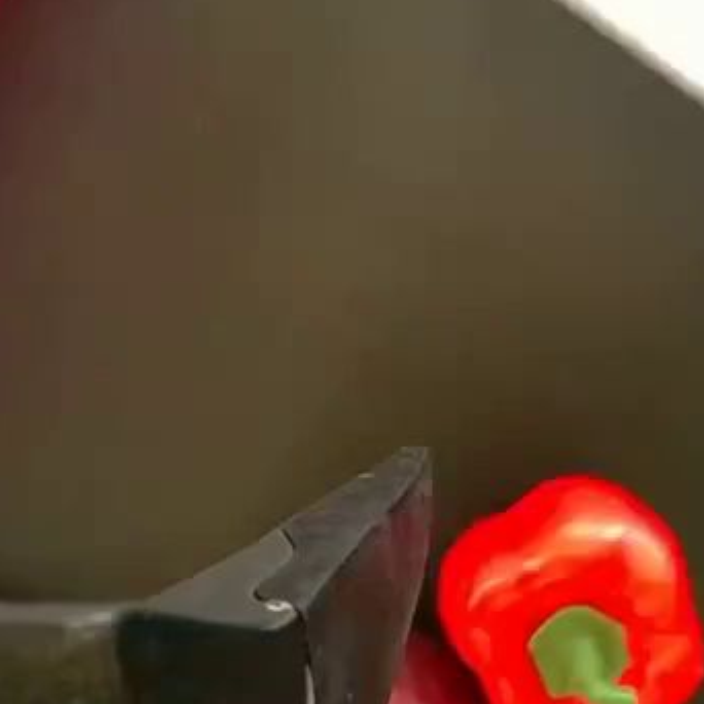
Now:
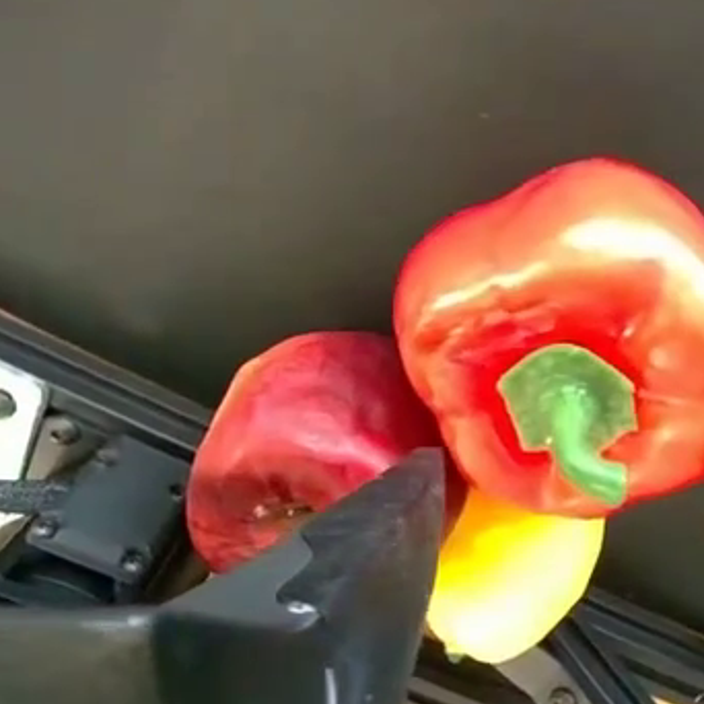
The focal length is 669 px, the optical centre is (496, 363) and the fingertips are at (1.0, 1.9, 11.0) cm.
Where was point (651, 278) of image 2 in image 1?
[624, 552]
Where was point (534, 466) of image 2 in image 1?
out of view
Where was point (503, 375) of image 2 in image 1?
[532, 636]
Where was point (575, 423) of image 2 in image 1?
[590, 663]
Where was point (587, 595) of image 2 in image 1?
out of view
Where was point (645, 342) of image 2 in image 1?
[628, 598]
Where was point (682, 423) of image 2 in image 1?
[665, 654]
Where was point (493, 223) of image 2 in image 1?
[510, 525]
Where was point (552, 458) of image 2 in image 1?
[576, 698]
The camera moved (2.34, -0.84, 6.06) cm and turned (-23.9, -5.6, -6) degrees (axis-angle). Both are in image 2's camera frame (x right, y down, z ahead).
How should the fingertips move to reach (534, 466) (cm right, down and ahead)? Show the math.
Match in image 1: out of view, so can't triangulate
Depth by eye ≈ 14.2 cm
Right of the camera = (x - centre x) × depth / focal length = (534 - 496) × 14.2 / 669 = 0.8 cm
Down from the camera = (y - centre y) × depth / focal length = (466 - 363) × 14.2 / 669 = 2.2 cm
Offset = (right, down, depth) - fingertips = (0.8, 2.2, 14.2) - (1.0, 1.9, 11.0) = (-0.2, 0.3, 3.2) cm
Between the fingers? no
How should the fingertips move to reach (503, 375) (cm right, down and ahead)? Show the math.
Match in image 1: (532, 636)
Lens distortion: small
Corrected for the turn = (532, 636) rotated by (23.9, 5.6, 6) degrees = (581, 350)
Disparity in x = 581 - 503 = 78 px
Pixels from centre = 581 - 496 = 85 px
Depth = (focal length × move right - pixels from centre × move ahead) / disparity = (669 × 2.34 - 85 × 6.06) / 78 = (1565.46 - 515.1) / 78 = 1050.36 / 78 = 13.5 cm
Right of the camera = (x - centre x) × depth / focal length = (503 - 496) × 13.5 / 669 = 0.1 cm
Down from the camera = (y - centre y) × depth / focal length = (375 - 363) × 13.5 / 669 = 0.2 cm
Offset = (right, down, depth) - fingertips = (0.1, 0.2, 13.5) - (1.0, 1.9, 11.0) = (-0.9, -1.7, 2.5) cm
Between the fingers? no
